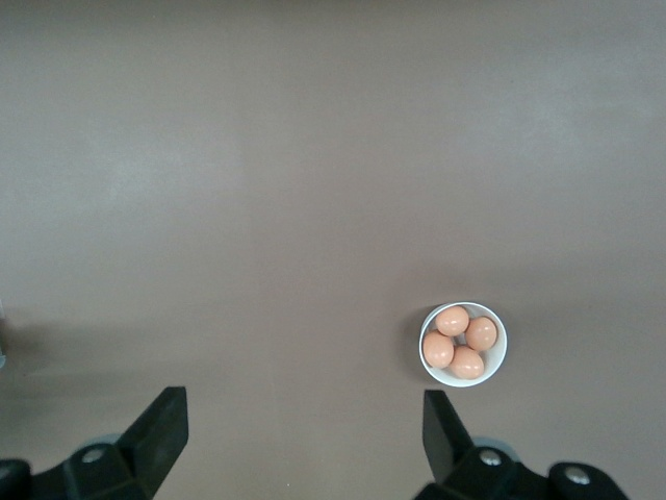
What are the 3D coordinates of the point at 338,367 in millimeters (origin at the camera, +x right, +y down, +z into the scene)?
(5, 170, 591)

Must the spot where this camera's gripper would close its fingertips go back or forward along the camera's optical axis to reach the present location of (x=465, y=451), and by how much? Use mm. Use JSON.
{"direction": "back", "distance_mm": 53}

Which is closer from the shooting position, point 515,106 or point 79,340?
point 515,106

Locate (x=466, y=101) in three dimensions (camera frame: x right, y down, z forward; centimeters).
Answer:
(17.8, -20.4, 54.4)

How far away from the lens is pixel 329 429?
60.3 cm

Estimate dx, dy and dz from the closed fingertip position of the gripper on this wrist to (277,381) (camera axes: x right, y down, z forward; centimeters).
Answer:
(-7.5, 13.3, 43.1)

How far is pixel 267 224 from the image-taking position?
566 millimetres

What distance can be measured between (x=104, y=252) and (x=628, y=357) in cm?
77.8

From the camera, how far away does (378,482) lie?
61.4 centimetres

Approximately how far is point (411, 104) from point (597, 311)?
0.401 metres

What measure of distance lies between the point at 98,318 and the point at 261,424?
0.287m

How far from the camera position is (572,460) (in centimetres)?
60.8

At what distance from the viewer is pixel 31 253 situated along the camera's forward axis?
572 mm

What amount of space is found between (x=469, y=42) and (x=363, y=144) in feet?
0.639

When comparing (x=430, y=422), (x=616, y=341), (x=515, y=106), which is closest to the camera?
(x=430, y=422)

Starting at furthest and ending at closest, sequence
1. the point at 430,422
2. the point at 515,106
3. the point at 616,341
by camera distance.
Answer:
the point at 616,341, the point at 515,106, the point at 430,422

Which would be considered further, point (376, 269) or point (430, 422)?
point (376, 269)

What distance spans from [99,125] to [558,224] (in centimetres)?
65.3

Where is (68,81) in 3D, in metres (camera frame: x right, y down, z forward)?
(-0.363, -0.231, 0.542)

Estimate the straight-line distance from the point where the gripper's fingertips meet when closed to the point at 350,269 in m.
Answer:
0.412

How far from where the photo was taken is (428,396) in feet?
0.450

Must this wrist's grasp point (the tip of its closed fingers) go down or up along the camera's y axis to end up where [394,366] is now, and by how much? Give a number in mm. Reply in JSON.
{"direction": "down", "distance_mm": 108}

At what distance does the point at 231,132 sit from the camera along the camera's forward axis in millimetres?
550

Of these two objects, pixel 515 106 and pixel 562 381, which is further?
pixel 562 381

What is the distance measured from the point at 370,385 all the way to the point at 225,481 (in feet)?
0.890

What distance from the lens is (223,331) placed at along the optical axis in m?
0.585

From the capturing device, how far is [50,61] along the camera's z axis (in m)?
0.539
